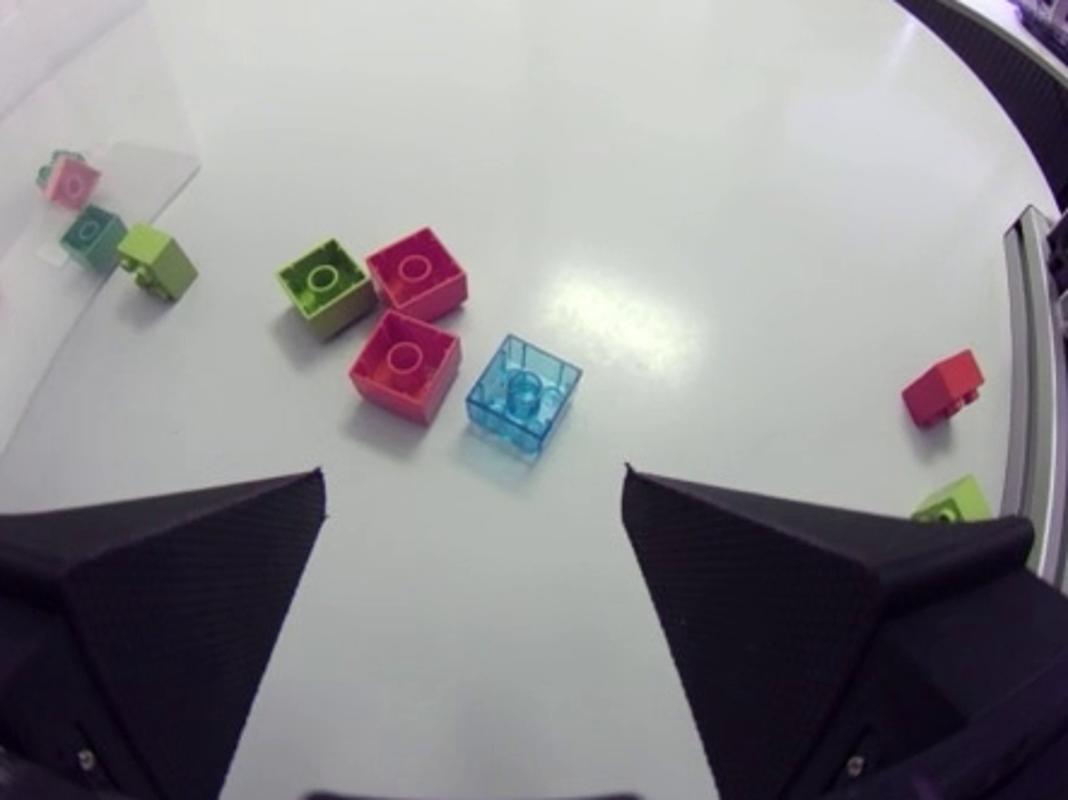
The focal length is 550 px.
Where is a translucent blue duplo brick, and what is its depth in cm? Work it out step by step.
Location: (529, 381)
Edge pixels: (497, 434), (544, 353)
Span in the image = sqrt((544 - 497)^2 + (434 - 353)^2) = 94 px
Actual span: about 3.5 cm
Depth = focal length * actual span / span in the image = 550 * 3.5 / 94 = 20.5 cm
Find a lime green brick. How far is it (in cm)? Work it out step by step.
Location: (326, 283)
Edge pixels: (298, 308), (358, 268)
Span in the image = sqrt((358 - 298)^2 + (308 - 268)^2) = 72 px
Actual span: about 3.2 cm
Depth = focal length * actual span / span in the image = 550 * 3.2 / 72 = 24.4 cm
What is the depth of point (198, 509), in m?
0.066
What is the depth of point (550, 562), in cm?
18.5
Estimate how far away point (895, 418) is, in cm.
20.0
